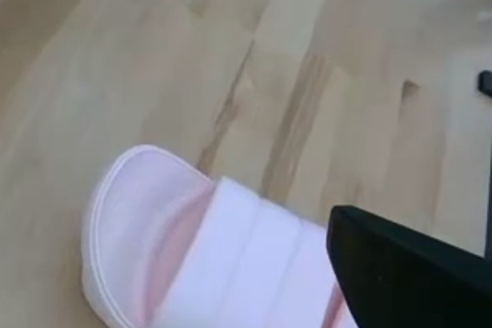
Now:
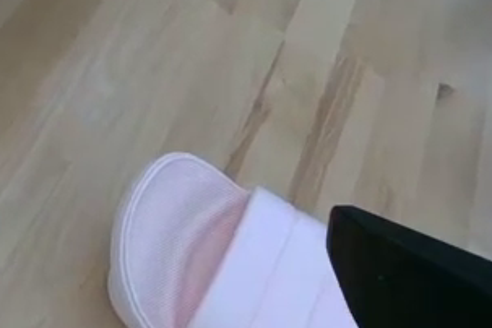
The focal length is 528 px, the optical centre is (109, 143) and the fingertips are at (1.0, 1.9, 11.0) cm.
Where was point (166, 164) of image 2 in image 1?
[132, 157]
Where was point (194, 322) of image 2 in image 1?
[162, 309]
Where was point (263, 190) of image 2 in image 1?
[228, 180]
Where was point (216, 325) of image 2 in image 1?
[184, 312]
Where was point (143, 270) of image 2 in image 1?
[113, 260]
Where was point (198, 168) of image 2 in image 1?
[165, 159]
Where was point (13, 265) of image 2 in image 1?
out of view
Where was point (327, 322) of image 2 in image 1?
[290, 303]
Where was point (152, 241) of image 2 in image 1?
[121, 231]
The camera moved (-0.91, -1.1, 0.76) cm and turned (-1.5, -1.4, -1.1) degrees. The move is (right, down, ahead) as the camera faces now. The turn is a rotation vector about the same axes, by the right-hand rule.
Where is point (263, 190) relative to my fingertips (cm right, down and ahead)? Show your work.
Match in image 1: (228, 180)
Lens distortion: small
Corrected for the turn = (228, 180) rotated by (1.5, 1.4, 1.1) degrees = (241, 169)
Disparity in x = 241 - 263 = -22 px
Pixels from centre = 241 - 109 = 132 px
Depth = (focal length * move right - pixels from centre * move ahead) / disparity = (528 * (-0.91) - 132 * 0.76) / (-22) = (-480.48 - 100.32) / (-22) = -580.8 / (-22) = 26.4 cm
Right of the camera = (x - centre x) * depth / focal length = (263 - 109) * 26.4 / 528 = 7.7 cm
Down from the camera = (y - centre y) * depth / focal length = (190 - 143) * 26.4 / 528 = 2.4 cm
Offset = (right, down, depth) - fingertips = (7.7, 2.4, 26.4) - (1.0, 1.9, 11.0) = (6.7, 0.5, 15.4) cm
Would closing now pinch that exact spot? no
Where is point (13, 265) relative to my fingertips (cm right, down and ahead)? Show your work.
Match in image 1: out of view, so can't triangulate
Depth by eye ~ 30.4 cm
Right of the camera = (x - centre x) * depth / focal length = (13 - 109) * 30.4 / 528 = -5.5 cm
Down from the camera = (y - centre y) * depth / focal length = (265 - 143) * 30.4 / 528 = 7.0 cm
Offset = (right, down, depth) - fingertips = (-5.5, 7.0, 30.4) - (1.0, 1.9, 11.0) = (-6.5, 5.1, 19.4) cm
Would closing now pinch that exact spot? no
